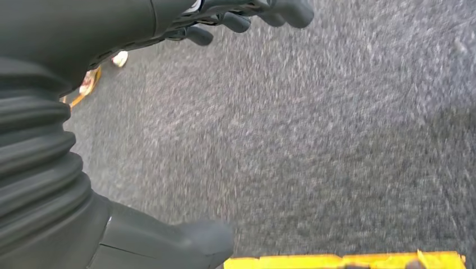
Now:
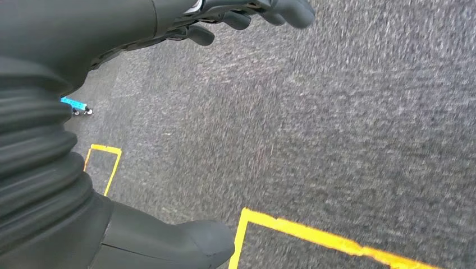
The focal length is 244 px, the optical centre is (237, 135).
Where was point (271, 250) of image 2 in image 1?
out of view
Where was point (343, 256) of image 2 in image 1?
out of view
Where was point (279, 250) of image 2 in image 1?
out of view
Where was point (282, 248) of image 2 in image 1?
out of view
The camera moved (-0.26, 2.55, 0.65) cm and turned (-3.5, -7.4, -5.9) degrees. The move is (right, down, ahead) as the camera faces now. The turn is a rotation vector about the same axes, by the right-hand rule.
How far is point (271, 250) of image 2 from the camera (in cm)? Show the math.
In image 1: out of view, so can't triangulate
Depth by eye ~ 47.7 cm
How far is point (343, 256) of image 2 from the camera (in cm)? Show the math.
In image 1: out of view, so can't triangulate
Depth by eye ~ 39.9 cm
